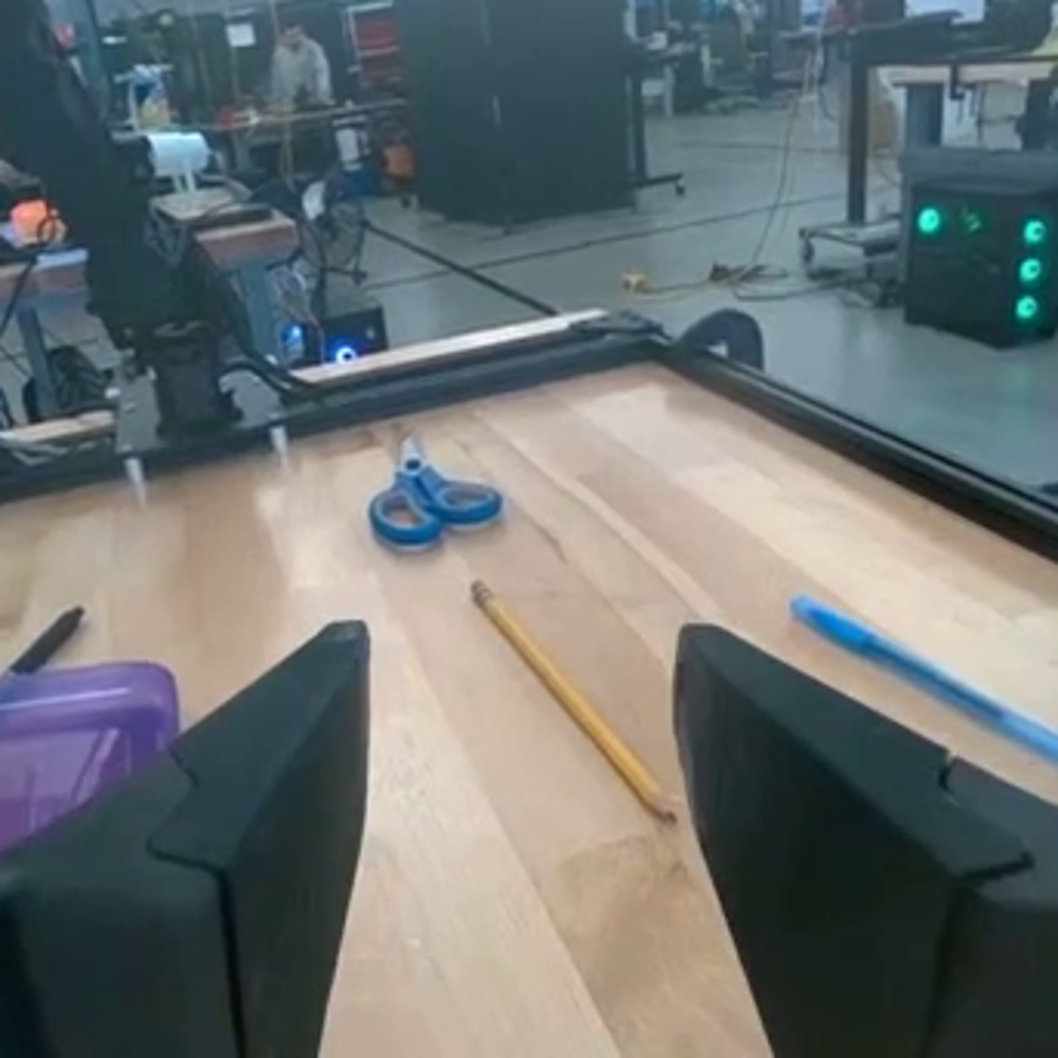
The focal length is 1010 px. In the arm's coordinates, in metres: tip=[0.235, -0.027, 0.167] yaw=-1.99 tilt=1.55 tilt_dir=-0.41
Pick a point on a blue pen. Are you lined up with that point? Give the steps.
Blue pen: pixel (1028, 732)
Where the gripper would land, going straight down: below the image
Error right in the image ≈ 0.169 m
Error up in the image ≈ 0.199 m
Image right, in the arm's axes = (cos(yaw), sin(yaw)) = (cos(-1.99), sin(-1.99)) = (-0.407, -0.913)
Image up, in the arm's axes = (-sin(yaw), cos(yaw)) = (0.913, -0.407)
Move = error right × image right + error up × image up = 0.169 × (-0.407, -0.913) + 0.199 × (0.913, -0.407) = (0.113, -0.235) m
New position = tip + move = (0.235, -0.027) + (0.113, -0.235) = (0.348, -0.262) m
Length of the move = √(0.113² + (-0.235)²) = 0.261 m
Lined up (within 0.02 m)? 0.261 ≥ 0.02, so no
